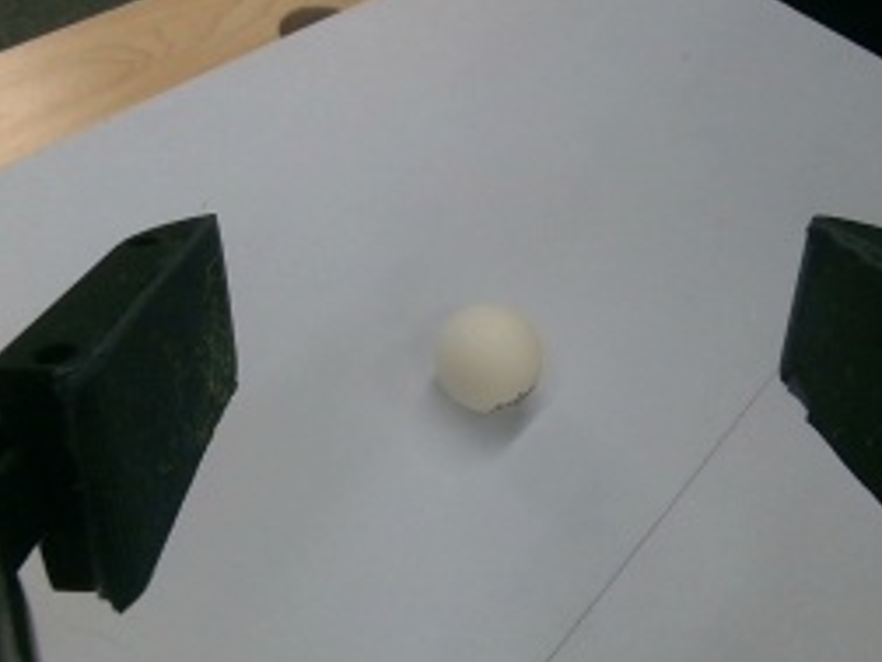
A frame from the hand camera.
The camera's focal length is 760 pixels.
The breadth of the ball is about 3.8 centimeters.
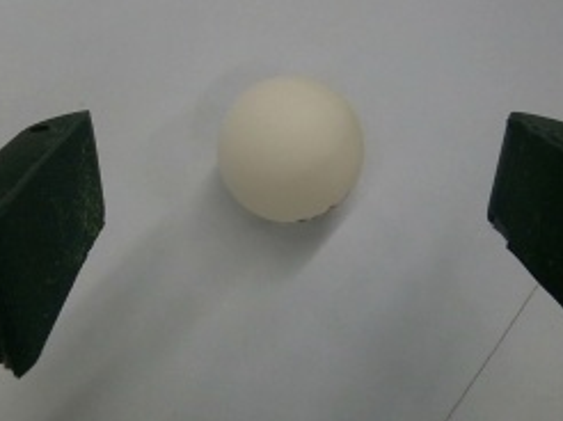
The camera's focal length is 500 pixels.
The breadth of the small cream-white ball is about 3.7 centimeters.
